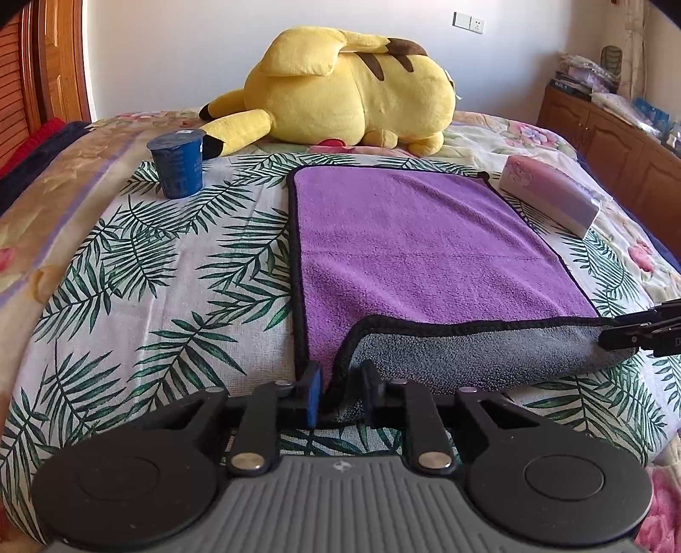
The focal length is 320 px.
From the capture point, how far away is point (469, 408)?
3.22 inches

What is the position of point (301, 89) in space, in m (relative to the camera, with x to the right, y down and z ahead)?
(-0.064, -0.310, 0.403)

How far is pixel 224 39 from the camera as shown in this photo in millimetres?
982

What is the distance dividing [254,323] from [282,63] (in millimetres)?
390

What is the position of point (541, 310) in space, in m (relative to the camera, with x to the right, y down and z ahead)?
(0.161, 0.013, 0.224)

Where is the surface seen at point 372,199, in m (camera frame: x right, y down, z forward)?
(0.029, -0.098, 0.315)

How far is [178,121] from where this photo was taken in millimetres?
553

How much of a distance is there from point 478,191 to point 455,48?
4.400 feet

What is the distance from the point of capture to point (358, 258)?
9.61 inches

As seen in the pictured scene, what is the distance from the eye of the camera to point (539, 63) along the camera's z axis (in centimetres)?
112.3

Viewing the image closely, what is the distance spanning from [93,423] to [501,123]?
104.0 cm

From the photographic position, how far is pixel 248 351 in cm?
17.5

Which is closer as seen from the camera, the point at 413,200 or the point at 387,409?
the point at 387,409

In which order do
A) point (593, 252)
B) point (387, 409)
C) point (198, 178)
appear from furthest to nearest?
point (593, 252), point (198, 178), point (387, 409)

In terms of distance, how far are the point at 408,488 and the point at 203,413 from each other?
0.056 m

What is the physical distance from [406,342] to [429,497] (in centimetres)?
11.4

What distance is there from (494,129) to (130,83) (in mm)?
1583

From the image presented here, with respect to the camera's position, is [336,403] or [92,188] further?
[92,188]

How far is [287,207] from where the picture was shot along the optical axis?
0.299 metres

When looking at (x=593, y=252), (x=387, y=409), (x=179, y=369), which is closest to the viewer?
(x=387, y=409)

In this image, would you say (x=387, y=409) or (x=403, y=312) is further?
(x=403, y=312)

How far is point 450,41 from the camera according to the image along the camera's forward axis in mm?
1085

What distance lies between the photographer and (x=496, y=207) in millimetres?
345
